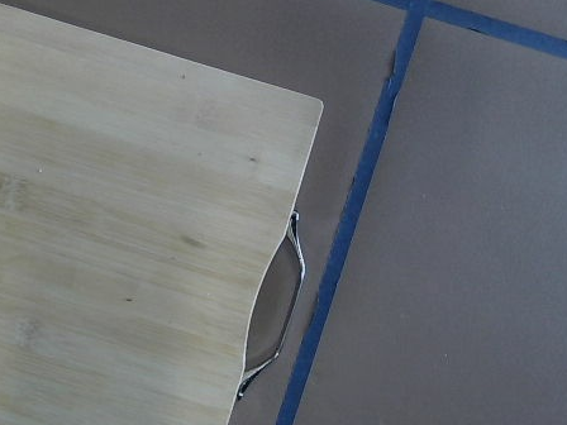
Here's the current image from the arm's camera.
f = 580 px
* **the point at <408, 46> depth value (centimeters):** 34.6
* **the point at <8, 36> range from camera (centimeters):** 32.1
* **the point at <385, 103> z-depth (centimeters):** 34.7
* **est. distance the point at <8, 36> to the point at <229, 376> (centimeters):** 23.1
